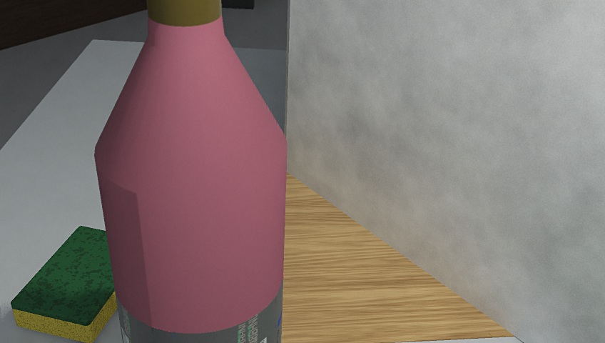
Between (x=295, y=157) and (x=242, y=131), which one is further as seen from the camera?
(x=295, y=157)

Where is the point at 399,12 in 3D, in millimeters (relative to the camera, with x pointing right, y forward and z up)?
(75, 513, 123)

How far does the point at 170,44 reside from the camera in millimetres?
265

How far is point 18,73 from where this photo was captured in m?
2.75

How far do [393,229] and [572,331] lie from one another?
7.05 inches

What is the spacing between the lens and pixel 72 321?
1.615ft

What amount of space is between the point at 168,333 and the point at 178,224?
0.219 feet

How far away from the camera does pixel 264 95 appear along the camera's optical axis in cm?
87.0

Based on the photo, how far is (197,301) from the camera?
0.30 meters

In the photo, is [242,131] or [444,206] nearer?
[242,131]

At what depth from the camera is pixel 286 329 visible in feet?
1.72

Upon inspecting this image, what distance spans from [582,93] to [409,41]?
146 millimetres

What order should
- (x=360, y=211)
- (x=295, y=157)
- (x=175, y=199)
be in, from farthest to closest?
(x=295, y=157)
(x=360, y=211)
(x=175, y=199)

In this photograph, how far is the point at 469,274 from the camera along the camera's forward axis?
1.789 ft

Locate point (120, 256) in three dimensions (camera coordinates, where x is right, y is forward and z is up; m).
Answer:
(-0.084, 0.304, -0.039)

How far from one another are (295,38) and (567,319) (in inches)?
13.36

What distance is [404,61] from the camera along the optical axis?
527mm
